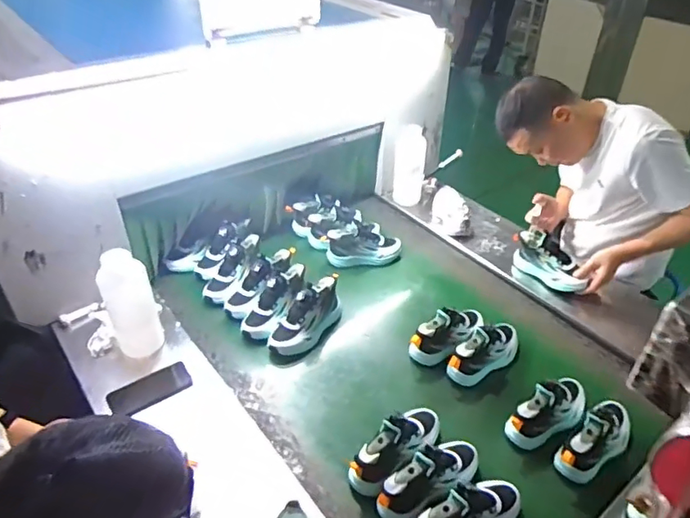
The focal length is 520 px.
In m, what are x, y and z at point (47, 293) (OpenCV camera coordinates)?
(-0.694, 0.082, 1.269)

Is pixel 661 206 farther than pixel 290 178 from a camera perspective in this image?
No

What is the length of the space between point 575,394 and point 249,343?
0.750 m

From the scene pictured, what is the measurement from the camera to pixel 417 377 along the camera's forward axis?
1.194 metres

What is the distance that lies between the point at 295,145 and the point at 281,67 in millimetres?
223

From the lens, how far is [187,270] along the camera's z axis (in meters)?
1.438

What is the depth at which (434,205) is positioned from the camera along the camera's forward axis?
1702mm

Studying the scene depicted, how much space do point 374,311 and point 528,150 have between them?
60.2 cm

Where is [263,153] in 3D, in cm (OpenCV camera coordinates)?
(-22.5, -29.1, 146.4)

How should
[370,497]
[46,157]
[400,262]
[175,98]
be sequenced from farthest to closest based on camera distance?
[400,262] → [175,98] → [46,157] → [370,497]

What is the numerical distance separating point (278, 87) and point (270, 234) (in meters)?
0.421

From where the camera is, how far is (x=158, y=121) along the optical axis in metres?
1.215

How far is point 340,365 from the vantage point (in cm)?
124.7

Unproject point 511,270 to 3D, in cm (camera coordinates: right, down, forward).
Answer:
(47.6, 3.4, 146.7)

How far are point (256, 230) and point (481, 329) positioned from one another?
0.715 meters

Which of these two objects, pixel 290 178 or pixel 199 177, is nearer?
pixel 199 177

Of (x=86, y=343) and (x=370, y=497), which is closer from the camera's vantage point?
(x=370, y=497)

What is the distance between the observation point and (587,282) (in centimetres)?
133.9

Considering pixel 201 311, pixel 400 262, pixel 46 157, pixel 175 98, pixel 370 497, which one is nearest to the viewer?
pixel 370 497

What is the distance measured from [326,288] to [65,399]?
36.59 inches

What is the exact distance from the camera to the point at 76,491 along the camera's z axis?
58.5 centimetres

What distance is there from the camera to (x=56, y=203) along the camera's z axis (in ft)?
3.804

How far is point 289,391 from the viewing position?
1.173m
